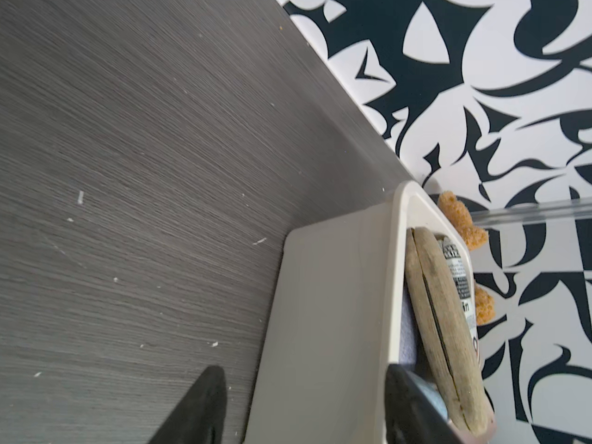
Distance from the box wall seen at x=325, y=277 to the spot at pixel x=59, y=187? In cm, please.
24.4 centimetres

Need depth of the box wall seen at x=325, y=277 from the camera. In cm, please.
33.1 centimetres

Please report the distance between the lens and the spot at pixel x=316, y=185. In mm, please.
476 millimetres

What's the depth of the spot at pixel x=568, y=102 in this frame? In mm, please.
558 millimetres

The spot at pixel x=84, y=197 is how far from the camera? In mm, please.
246 millimetres

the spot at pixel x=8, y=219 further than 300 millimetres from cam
no

